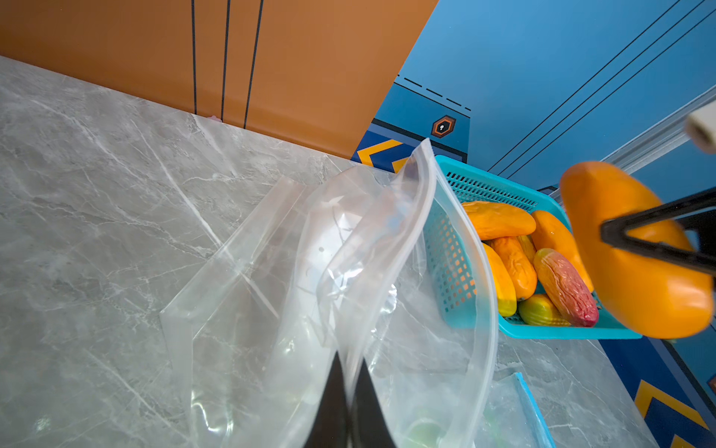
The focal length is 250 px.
Q: I need the actual distance from pixel (256,165) to pixel (110,28), not the on-screen one. Measure in cm.
A: 21.8 centimeters
Q: I need the actual distance from pixel (605,79) to pixel (592,215), not the on-screen one. Measure in cm.
A: 38.3 centimeters
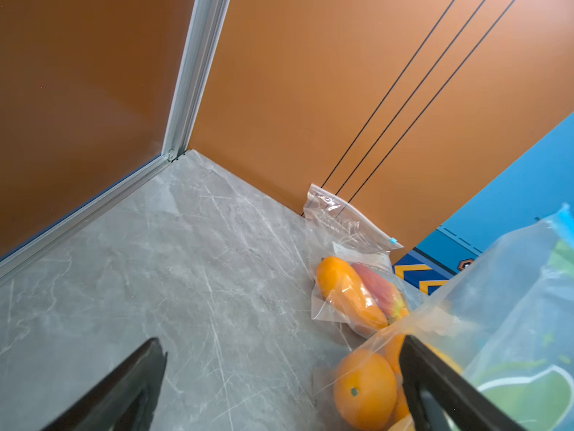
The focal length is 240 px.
Q: I need the actual distance from pixel (121,336) to pixel (420,30), not the on-screen one. Measure in cm.
A: 58.2 centimeters
Q: I need the actual distance from pixel (59,30) to pixel (482,171), not the on-screen one. Measure in cm.
A: 66.8 centimeters
